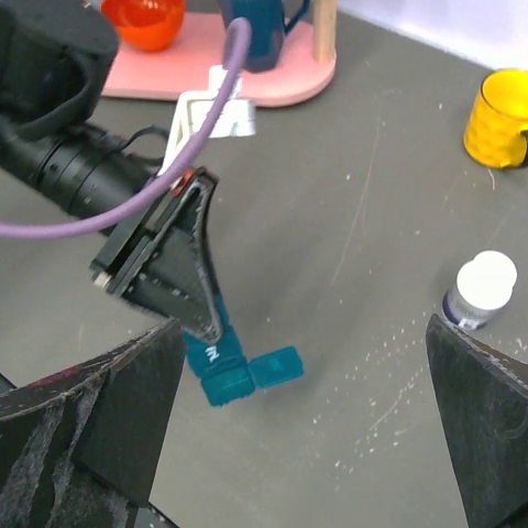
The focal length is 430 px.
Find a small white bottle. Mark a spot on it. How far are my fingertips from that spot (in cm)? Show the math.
Where the fingertips would meet: pixel (305, 326), depth ≈ 14.9 cm
Small white bottle: pixel (482, 292), depth ≈ 38.2 cm
Forward = object depth - fingertip depth = 38.2 - 14.9 = 23.3 cm
Right of the fingertips ≈ 15.1 cm
Down from the fingertips ≈ 0.1 cm
Total distance = sqrt(forward^2 + right^2 + down^2) = sqrt(23.3^2 + 15.1^2 + 0.1^2) = 27.8 cm
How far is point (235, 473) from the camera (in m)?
0.38
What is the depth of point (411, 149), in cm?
56.5
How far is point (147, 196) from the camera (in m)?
0.25
